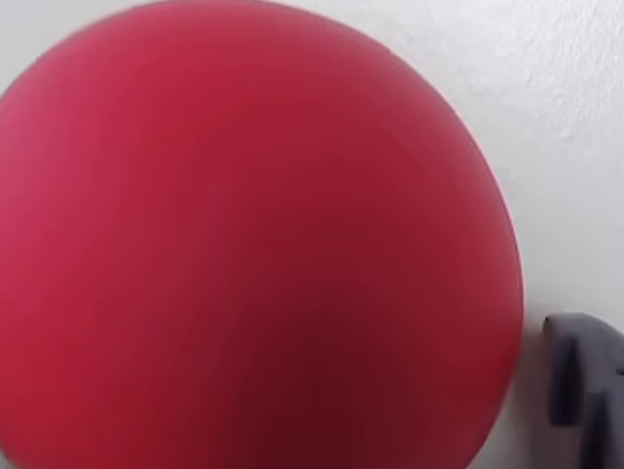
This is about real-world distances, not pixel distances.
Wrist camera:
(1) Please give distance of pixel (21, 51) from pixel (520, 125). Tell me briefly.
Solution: ~7 cm
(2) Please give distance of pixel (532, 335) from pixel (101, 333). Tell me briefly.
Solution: ~7 cm
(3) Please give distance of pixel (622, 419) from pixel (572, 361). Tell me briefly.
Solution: ~2 cm
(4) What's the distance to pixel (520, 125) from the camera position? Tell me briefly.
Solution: It's 14 cm away.
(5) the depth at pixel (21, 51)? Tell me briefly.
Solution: It's about 15 cm away.
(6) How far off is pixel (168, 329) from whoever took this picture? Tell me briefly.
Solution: 9 cm.
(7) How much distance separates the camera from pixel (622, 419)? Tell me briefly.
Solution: It's 11 cm away.
